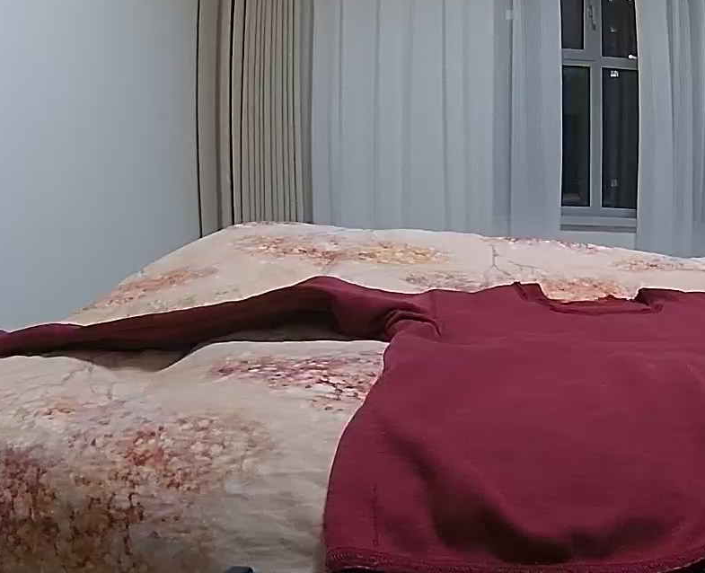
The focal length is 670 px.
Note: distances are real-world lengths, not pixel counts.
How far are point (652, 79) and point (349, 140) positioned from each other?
4.562 ft

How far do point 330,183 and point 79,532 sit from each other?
277.1 centimetres

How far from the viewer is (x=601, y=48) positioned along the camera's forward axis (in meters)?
3.420

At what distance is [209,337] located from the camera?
53.3 cm

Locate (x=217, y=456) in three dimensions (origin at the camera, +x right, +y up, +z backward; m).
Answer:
(-0.072, -0.086, -0.335)

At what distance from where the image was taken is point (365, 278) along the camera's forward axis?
79.3 centimetres

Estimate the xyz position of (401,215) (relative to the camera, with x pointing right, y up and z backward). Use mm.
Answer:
(215, 317, -2991)

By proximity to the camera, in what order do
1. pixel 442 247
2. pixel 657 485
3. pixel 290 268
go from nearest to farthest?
pixel 657 485
pixel 290 268
pixel 442 247

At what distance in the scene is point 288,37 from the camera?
115.70 inches

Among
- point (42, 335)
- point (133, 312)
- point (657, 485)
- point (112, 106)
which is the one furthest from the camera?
point (112, 106)

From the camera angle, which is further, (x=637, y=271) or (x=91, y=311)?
(x=637, y=271)

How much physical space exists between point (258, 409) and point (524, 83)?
2.778 metres

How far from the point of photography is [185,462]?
0.338 m

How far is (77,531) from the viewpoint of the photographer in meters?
0.326

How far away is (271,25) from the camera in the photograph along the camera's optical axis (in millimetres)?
2941

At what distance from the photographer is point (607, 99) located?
11.303ft

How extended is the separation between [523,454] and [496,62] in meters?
2.806

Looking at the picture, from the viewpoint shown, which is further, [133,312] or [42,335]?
[133,312]

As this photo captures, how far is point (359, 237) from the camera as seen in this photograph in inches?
39.81

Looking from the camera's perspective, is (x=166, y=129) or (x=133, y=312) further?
(x=166, y=129)

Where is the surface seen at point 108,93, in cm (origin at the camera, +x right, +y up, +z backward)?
(-89.8, 71.9, -224.6)

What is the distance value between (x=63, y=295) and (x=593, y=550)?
202.8 cm

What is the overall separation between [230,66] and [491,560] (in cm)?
302.2
